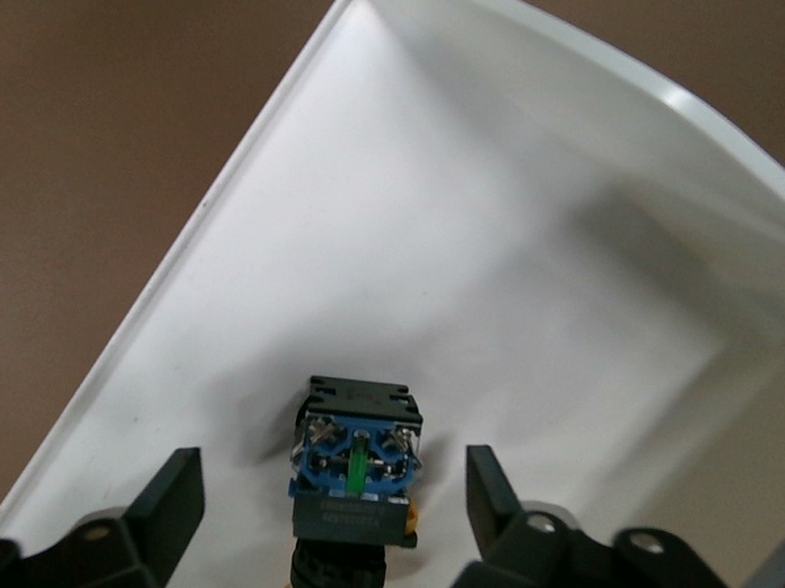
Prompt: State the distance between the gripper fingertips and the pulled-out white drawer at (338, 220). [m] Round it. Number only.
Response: 0.08

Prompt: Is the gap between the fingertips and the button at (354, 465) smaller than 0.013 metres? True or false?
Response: False

